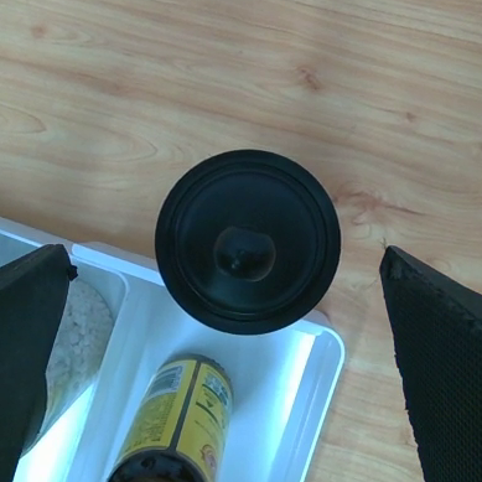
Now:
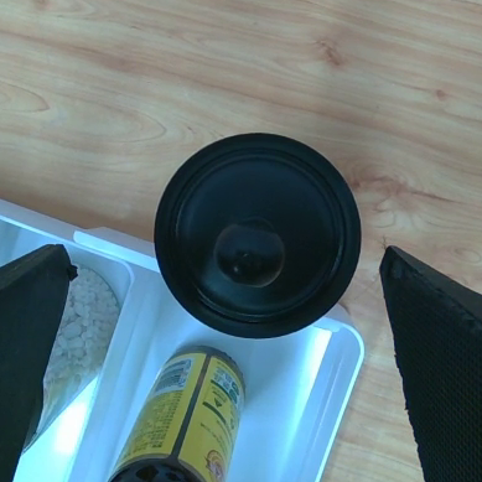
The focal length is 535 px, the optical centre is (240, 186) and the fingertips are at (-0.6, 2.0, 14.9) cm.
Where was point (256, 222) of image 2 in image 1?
[249, 228]
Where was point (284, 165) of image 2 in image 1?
[272, 178]
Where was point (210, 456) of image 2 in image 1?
[204, 449]
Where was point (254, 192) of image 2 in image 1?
[246, 201]
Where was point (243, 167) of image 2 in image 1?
[235, 180]
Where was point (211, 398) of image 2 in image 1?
[203, 399]
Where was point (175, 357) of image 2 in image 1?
[167, 363]
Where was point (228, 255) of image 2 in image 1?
[227, 253]
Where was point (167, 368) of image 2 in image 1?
[161, 374]
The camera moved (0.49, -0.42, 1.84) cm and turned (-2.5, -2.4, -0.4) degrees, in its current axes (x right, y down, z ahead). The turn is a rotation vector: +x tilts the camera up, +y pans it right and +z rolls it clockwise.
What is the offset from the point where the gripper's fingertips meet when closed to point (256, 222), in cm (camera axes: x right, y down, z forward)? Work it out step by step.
Match in image 1: (249, 228)
Lens distortion: small
Without the rotation = (249, 228) rotated by (2.5, 2.4, 0.4) degrees = (271, 205)
Shift in y = 205 - 222 = -17 px
Pixels from centre = 205 - 186 = 19 px
Depth = (focal length × move down - pixels from centre × move ahead) / shift = (535 × (-0.42) - 19 × 1.84) / (-17) = (-224.7 - 34.96) / (-17) = -259.66 / (-17) = 15.3 cm
Right of the camera = (x - centre x) × depth / focal length = (256 - 240) × 15.3 / 535 = 0.5 cm
Down from the camera = (y - centre y) × depth / focal length = (222 - 186) × 15.3 / 535 = 1.0 cm
From the fingertips = (right, down, depth) - fingertips = (0.5, 1.0, 15.3) - (-0.6, 2.0, 14.9) = (1.1, -1.0, 0.4) cm
Would closing now pinch that exact spot? maybe
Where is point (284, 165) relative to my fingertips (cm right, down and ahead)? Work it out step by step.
Match in image 1: (272, 178)
Lens distortion: small
Without the rotation = (272, 178) rotated by (2.5, 2.4, 0.4) degrees = (295, 155)
Shift in x = 295 - 284 = 11 px
Pixels from centre = 295 - 240 = 55 px
Depth = (focal length × move right - pixels from centre × move ahead) / shift = (535 × 0.49 - 55 × 1.84) / 11 = (262.15 - 101.2) / 11 = 160.95 / 11 = 14.6 cm
Right of the camera = (x - centre x) × depth / focal length = (284 - 240) × 14.6 / 535 = 1.2 cm
Down from the camera = (y - centre y) × depth / focal length = (165 - 186) × 14.6 / 535 = -0.6 cm
From the fingertips = (right, down, depth) - fingertips = (1.2, -0.6, 14.6) - (-0.6, 2.0, 14.9) = (1.8, -2.6, -0.3) cm
Would closing now pinch that exact spot? no
